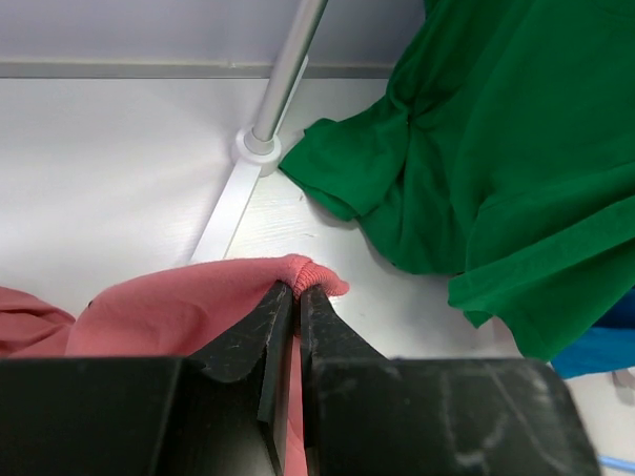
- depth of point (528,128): 0.351m.
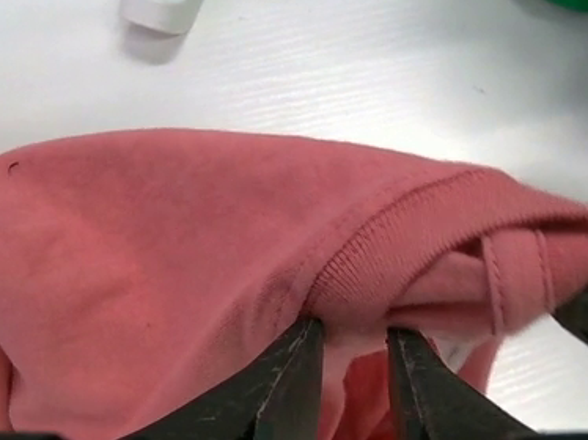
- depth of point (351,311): 0.131m.
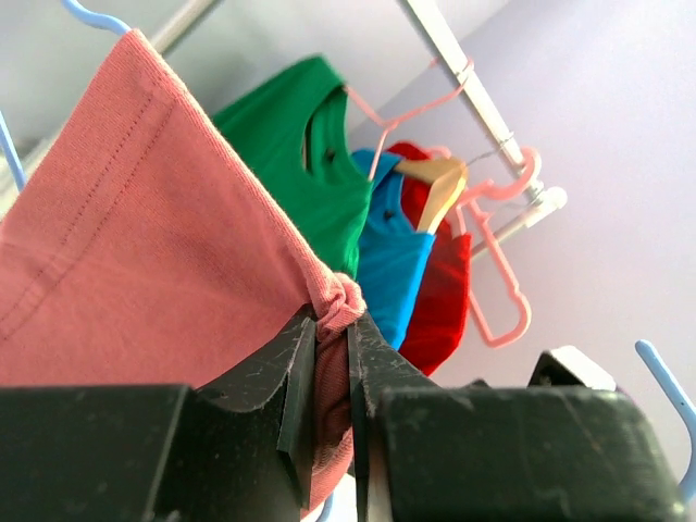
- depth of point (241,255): 0.141m.
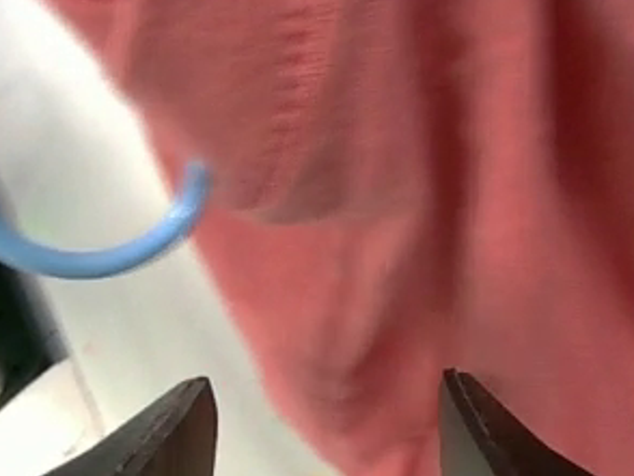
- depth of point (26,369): 0.423m.
